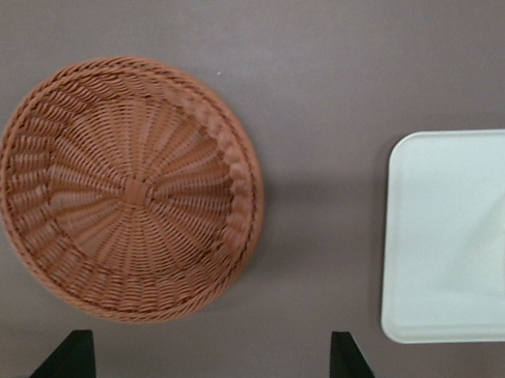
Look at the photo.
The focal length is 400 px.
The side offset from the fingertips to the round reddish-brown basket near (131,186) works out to 12cm left.
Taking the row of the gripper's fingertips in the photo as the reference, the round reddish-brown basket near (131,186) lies above it.
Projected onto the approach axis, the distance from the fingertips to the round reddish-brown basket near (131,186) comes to 32cm.
